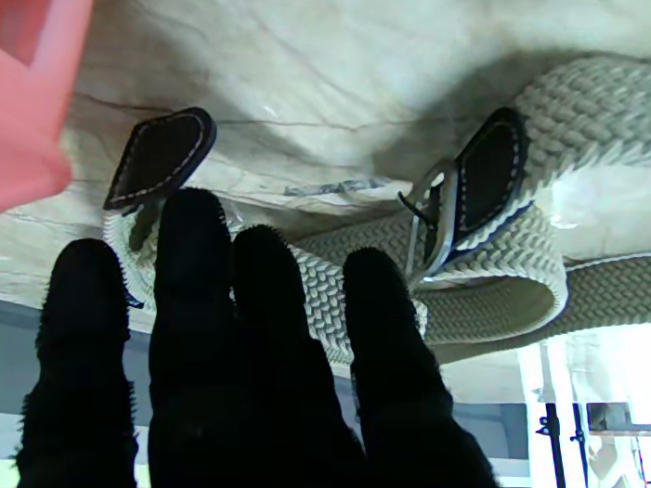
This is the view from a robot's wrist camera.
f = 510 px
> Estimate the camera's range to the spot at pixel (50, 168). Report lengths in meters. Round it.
about 0.09 m
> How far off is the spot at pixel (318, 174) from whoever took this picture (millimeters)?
about 191 mm
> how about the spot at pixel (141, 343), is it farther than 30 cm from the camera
yes
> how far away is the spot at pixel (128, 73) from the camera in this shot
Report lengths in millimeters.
about 141 mm
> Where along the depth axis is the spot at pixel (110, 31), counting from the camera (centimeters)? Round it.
about 13 cm
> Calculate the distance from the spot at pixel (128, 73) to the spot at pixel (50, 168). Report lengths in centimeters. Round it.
about 6 cm
